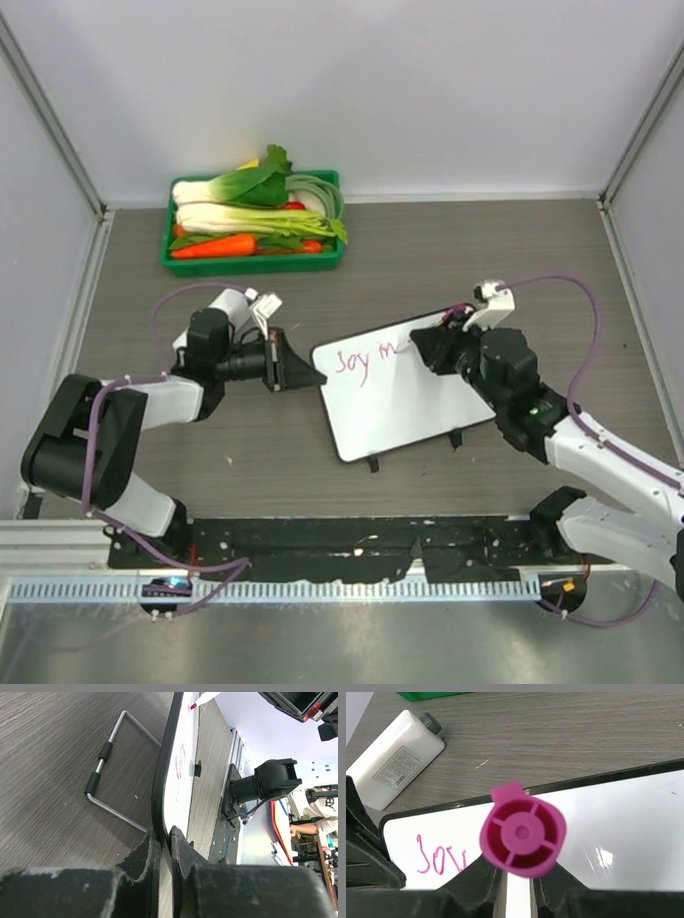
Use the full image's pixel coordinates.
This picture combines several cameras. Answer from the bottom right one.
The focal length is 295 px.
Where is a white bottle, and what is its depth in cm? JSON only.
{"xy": [395, 761], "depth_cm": 44.9}
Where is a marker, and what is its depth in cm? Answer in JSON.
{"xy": [523, 837], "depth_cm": 6.6}
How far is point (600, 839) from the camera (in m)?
0.17
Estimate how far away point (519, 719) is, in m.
0.42
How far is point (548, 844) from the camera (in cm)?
6.5
